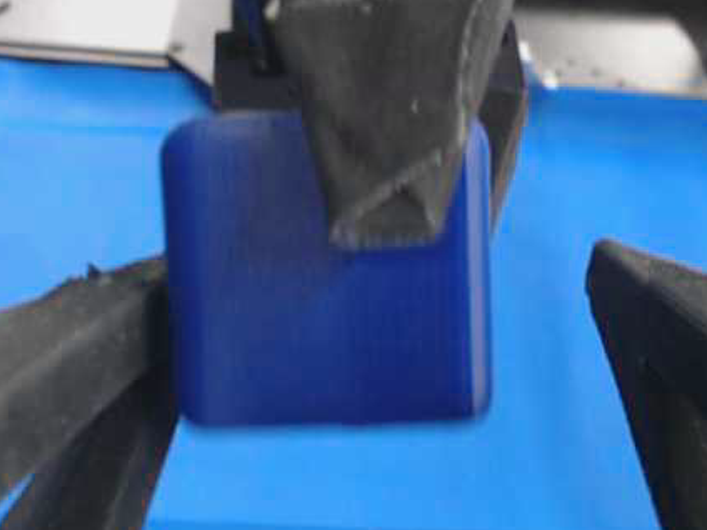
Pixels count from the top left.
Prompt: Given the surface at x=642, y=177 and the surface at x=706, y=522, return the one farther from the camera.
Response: the surface at x=642, y=177

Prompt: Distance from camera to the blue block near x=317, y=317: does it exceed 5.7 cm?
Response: yes

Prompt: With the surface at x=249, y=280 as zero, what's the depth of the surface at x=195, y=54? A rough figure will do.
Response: 53 cm

